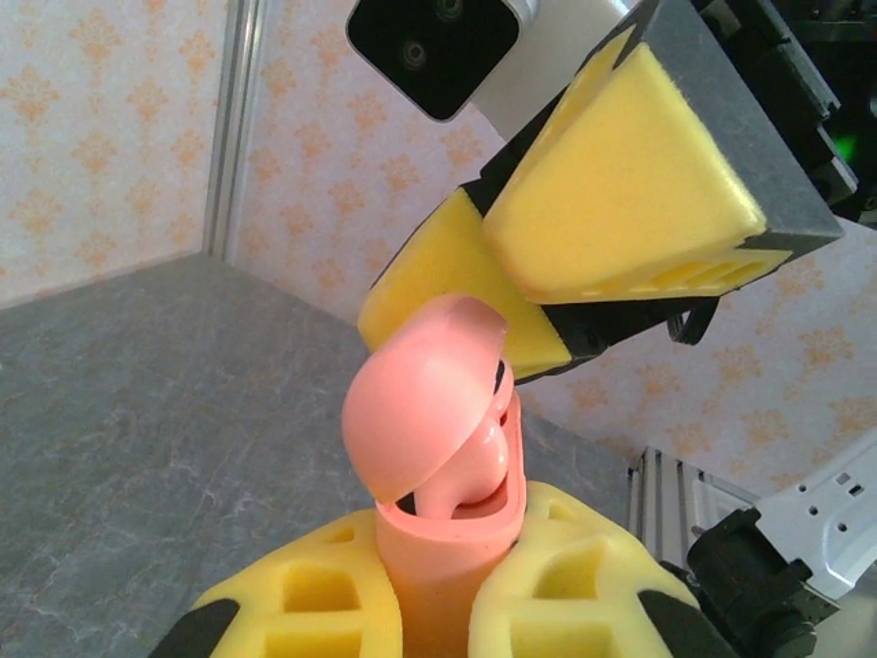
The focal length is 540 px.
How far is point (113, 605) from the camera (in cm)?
36.1
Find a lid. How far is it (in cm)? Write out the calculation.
Pixel: (418, 398)
Endpoints: (380, 349), (468, 437)
Size in pixels = sqrt((468 - 380)^2 + (437 - 349)^2) = 124 px
Physical size ≈ 1.6 cm
Depth = focal length * physical size / size in pixels = 540 * 1.6 / 124 = 7.0 cm
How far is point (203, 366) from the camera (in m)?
0.61
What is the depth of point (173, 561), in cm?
40.0
